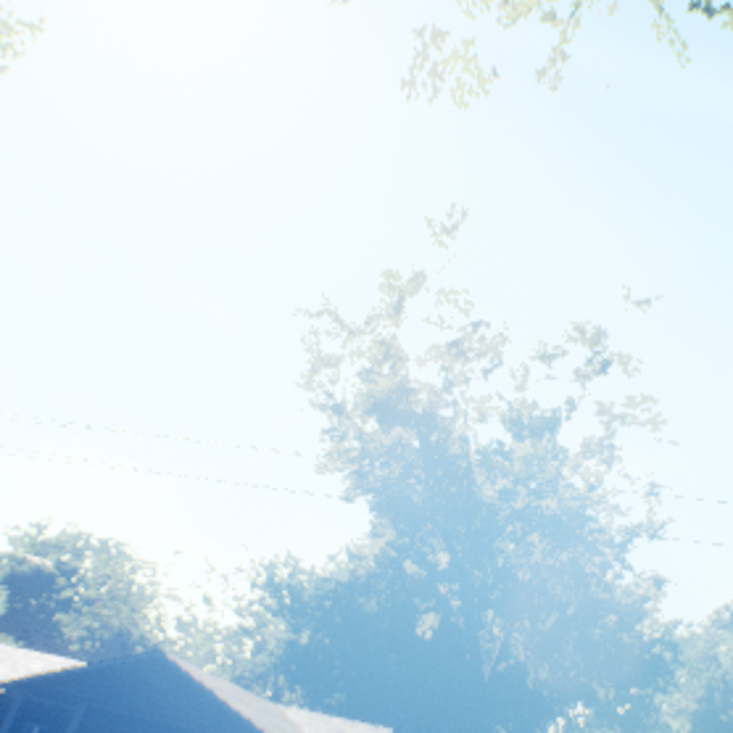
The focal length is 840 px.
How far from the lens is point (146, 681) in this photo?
2950 centimetres

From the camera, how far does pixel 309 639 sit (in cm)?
5772

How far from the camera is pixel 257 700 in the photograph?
3389cm

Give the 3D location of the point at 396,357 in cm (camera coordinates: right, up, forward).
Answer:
(109, 9, 2525)

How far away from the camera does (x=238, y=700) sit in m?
29.9

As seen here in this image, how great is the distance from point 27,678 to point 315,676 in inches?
1093

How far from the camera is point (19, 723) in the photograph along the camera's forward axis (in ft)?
117

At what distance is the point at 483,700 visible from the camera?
25.5 meters

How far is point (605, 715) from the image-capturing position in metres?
57.8

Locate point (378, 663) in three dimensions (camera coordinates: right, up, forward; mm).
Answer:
(892, -17001, 46376)

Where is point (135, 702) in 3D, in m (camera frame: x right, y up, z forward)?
(-7.69, -11.72, 29.18)

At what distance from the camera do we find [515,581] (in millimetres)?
52195

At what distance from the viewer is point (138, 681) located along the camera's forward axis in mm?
29577
